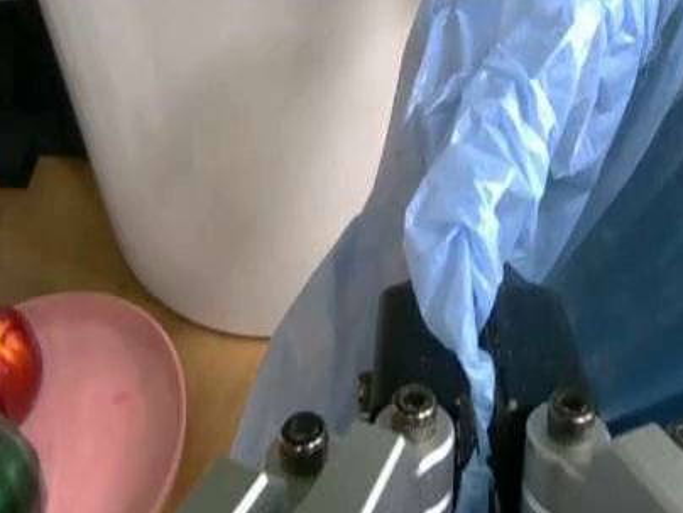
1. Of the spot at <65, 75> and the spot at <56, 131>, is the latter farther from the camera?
yes
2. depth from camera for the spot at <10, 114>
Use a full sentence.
The z-distance from the camera to the spot at <10, 114> is 62.5 cm.
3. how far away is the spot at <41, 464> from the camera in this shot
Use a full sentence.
The camera sees the spot at <41, 464> at a depth of 44.0 cm.
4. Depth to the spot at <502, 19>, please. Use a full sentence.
The distance from the camera to the spot at <502, 19> comes out to 12.1 cm.
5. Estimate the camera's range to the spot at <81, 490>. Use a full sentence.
The spot at <81, 490> is at a depth of 45.6 cm.
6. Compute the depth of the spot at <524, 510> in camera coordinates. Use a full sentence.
Along the camera's viewing axis, the spot at <524, 510> is 8.9 cm out.
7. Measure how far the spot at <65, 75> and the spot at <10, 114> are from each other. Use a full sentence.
In the real scene, the spot at <65, 75> and the spot at <10, 114> are separated by 21.9 cm, point to point.
